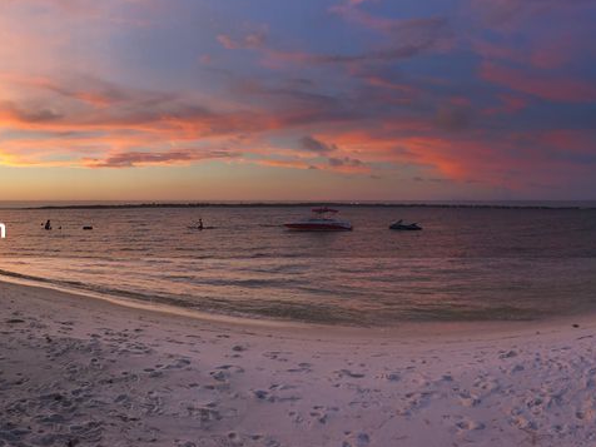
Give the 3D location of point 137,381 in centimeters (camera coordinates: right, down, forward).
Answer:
(-261, 255, 977)

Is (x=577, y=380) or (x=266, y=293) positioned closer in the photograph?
(x=577, y=380)

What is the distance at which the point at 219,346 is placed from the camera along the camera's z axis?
13004 millimetres

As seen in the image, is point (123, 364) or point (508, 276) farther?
point (508, 276)

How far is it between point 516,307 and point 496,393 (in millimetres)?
13130

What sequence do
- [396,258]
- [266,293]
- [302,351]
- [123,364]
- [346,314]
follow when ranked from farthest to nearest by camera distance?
[396,258] > [266,293] > [346,314] > [302,351] > [123,364]

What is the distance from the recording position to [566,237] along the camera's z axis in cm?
8073

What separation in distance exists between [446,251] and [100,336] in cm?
4396

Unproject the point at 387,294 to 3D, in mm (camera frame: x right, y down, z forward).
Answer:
(3091, 2716, 25135)

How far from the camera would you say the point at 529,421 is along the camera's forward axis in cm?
919

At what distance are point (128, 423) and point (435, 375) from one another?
544cm

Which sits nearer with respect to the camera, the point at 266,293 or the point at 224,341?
the point at 224,341

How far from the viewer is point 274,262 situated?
127ft

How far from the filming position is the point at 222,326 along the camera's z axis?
16269 millimetres

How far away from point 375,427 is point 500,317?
1274 cm

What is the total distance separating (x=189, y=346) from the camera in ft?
41.7

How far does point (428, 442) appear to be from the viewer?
329 inches

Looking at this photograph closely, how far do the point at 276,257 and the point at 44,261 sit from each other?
52.2 feet

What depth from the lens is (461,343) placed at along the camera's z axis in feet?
48.9

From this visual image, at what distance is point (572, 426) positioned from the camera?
9.05m

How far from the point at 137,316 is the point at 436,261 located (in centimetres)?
2949

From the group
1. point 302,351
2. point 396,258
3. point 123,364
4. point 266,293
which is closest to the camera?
point 123,364

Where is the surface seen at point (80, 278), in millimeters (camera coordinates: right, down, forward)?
(-9562, 2441, 26161)
